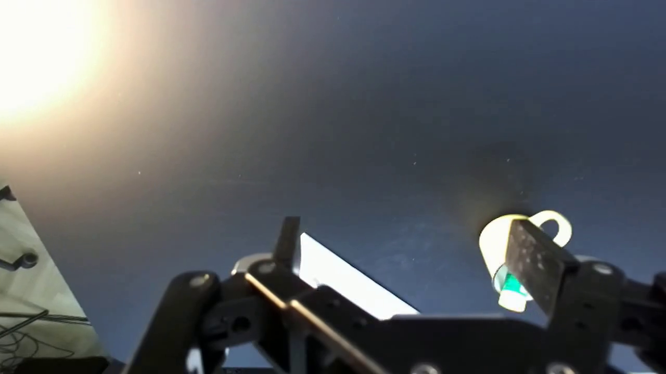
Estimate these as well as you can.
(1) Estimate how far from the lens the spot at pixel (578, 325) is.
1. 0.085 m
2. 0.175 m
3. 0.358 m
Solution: 1
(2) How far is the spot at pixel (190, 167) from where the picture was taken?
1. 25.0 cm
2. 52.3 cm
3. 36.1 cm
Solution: 2
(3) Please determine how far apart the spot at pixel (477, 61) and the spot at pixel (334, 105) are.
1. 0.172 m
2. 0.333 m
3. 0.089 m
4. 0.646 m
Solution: 1
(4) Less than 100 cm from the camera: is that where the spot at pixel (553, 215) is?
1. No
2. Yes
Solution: 2
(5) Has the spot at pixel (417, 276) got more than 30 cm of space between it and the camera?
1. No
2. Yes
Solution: 2
